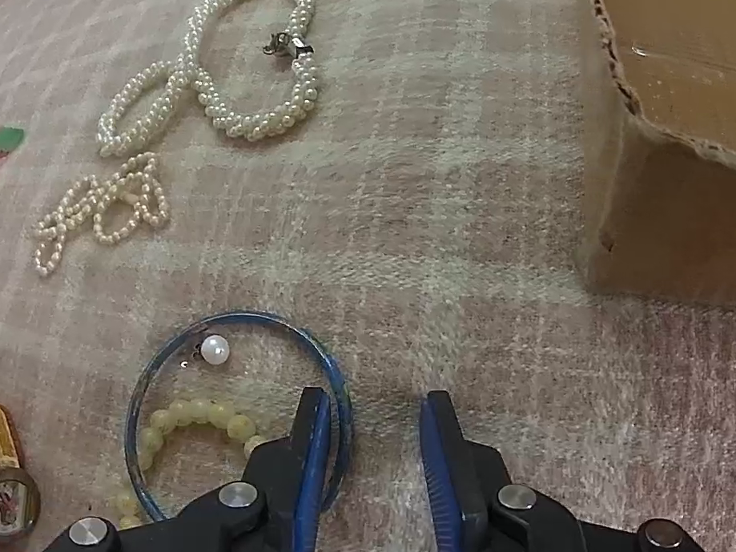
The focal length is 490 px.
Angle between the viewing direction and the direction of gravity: 26 deg
